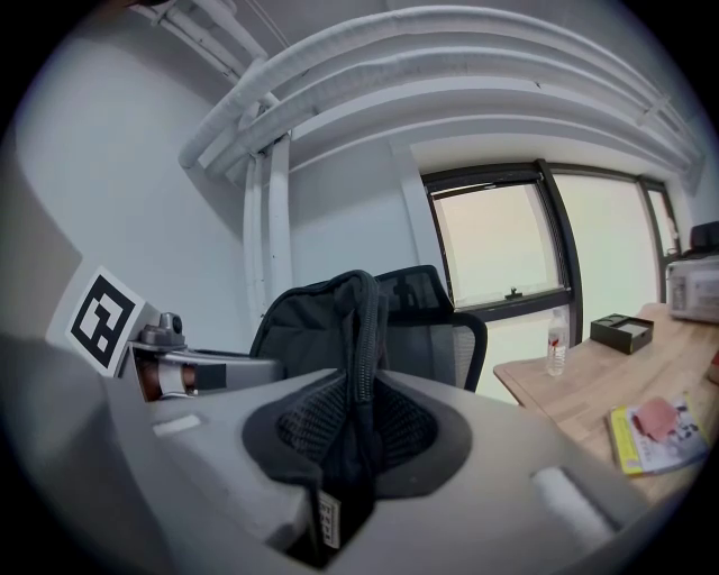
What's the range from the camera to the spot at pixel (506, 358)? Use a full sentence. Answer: The camera sees the spot at pixel (506, 358) at a depth of 0.799 m.
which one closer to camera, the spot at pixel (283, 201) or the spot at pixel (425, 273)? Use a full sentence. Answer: When the spot at pixel (283, 201) and the spot at pixel (425, 273) are compared by distance to the camera, the closer is the spot at pixel (425, 273).
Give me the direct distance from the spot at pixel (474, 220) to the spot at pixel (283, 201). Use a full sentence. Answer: The direct distance between the spot at pixel (474, 220) and the spot at pixel (283, 201) works out to 1.047 m.
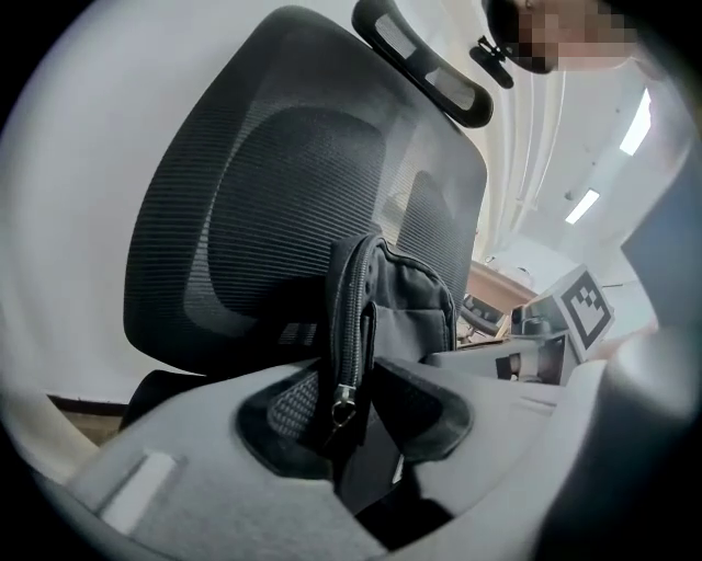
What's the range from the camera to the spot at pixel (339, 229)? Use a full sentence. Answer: The camera sees the spot at pixel (339, 229) at a depth of 0.149 m.
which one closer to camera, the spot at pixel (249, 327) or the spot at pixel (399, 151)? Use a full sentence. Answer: When the spot at pixel (249, 327) and the spot at pixel (399, 151) are compared by distance to the camera, the closer is the spot at pixel (249, 327).
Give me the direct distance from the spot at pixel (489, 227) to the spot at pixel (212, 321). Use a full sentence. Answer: The direct distance between the spot at pixel (489, 227) and the spot at pixel (212, 321) works out to 3.601 m.
